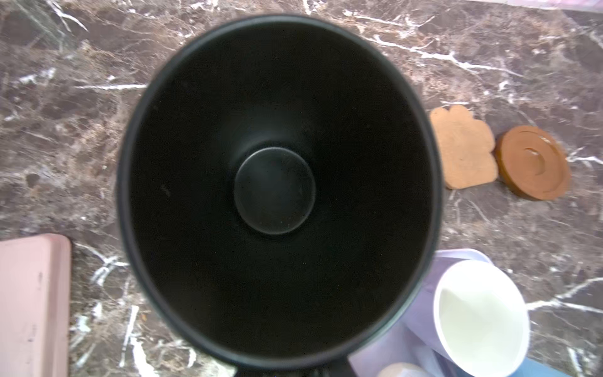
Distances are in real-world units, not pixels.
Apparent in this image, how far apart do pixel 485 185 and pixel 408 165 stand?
34.2cm

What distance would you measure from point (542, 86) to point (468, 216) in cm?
27.5

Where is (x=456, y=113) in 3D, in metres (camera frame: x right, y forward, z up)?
(0.251, 0.325, 0.108)

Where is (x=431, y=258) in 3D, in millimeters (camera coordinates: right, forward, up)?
(40, 61, -19)

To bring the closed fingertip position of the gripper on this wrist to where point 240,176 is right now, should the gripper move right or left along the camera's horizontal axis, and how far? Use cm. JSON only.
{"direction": "left", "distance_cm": 3.5}

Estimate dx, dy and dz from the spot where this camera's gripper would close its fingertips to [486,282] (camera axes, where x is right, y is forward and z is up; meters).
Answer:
(0.189, 0.112, -0.035)

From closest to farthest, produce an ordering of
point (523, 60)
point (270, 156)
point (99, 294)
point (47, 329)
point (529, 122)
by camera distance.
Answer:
point (270, 156)
point (47, 329)
point (99, 294)
point (529, 122)
point (523, 60)

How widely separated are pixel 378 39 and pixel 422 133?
0.377m

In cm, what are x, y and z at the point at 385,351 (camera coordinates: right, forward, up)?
(10.8, 24.8, -17.9)

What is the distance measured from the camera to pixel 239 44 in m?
0.065

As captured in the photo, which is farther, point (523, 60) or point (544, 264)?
point (523, 60)

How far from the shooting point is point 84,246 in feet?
0.810

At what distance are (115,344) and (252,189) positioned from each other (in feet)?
0.802

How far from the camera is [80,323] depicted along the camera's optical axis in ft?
0.755

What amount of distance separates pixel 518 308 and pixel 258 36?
0.284 meters

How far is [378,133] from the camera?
0.261 feet

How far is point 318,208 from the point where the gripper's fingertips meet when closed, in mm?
61

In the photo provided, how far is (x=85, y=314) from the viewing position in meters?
0.232

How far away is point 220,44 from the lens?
0.062 meters

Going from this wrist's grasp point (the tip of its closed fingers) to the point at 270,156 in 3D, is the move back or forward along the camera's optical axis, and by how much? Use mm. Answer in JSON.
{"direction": "forward", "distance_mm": 51}

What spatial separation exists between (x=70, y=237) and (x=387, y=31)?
52.9cm

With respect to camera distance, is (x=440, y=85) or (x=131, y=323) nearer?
(x=131, y=323)

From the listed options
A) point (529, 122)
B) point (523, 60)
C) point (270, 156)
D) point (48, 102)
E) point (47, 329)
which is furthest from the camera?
point (523, 60)

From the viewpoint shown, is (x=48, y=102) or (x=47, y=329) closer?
(x=47, y=329)

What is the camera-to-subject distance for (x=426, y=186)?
0.211 ft

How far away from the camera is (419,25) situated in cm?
36.7

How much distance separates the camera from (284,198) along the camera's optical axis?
14.5 cm
